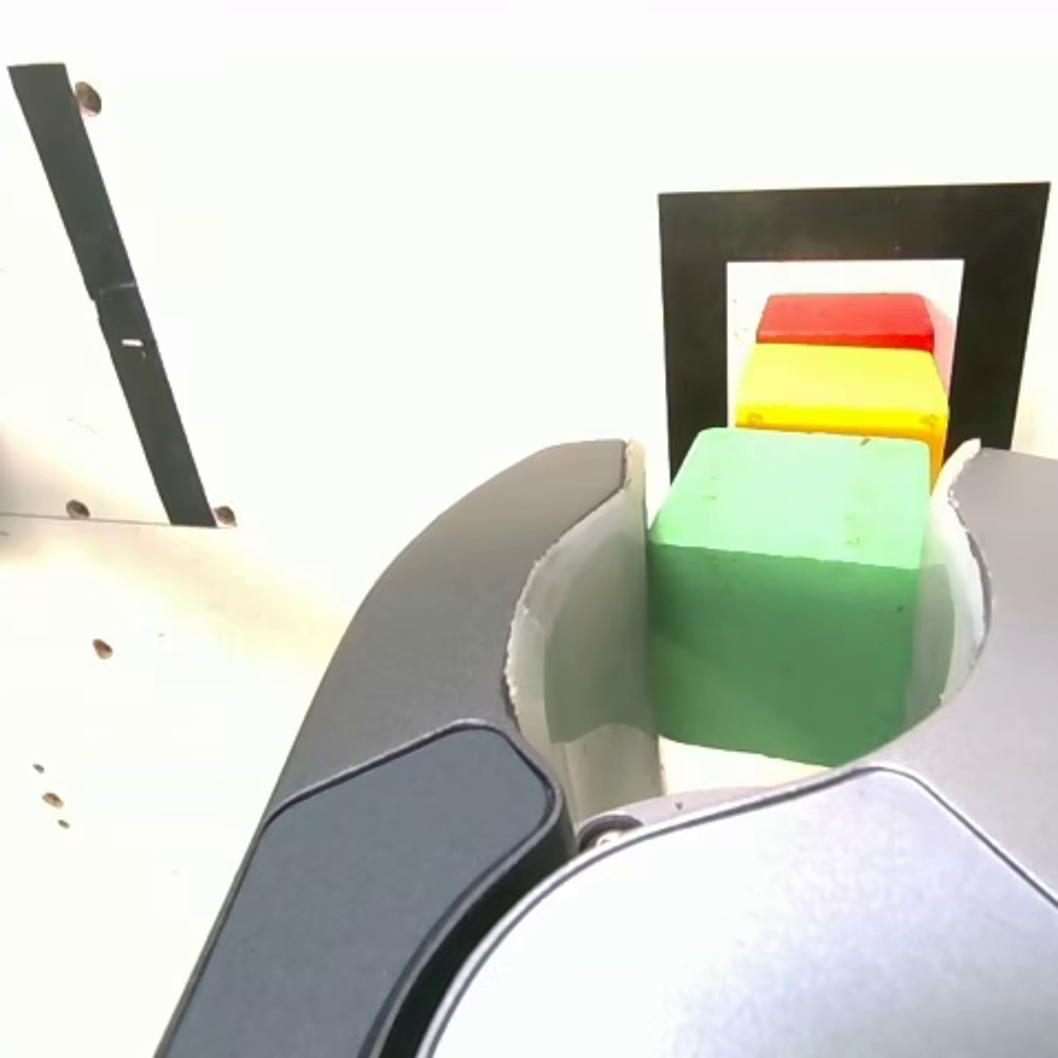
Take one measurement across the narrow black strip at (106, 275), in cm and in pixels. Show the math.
Physical span ≈ 14.9 cm
Endpoints: (34, 64), (192, 525)
Apparent span = sqrt((192 - 34)^2 + (525 - 64)^2) = 487 px
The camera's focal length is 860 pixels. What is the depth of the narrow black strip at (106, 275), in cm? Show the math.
Depth = focal length * physical span / apparent span = 860 * 14.9 / 487 = 26.3 cm
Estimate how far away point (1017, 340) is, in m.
0.227
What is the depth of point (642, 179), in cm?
22.7
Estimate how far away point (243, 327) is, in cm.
27.2
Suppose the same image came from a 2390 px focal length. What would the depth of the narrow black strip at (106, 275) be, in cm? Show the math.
Depth = focal length * physical span / apparent span = 2390 * 14.9 / 487 = 73.1 cm
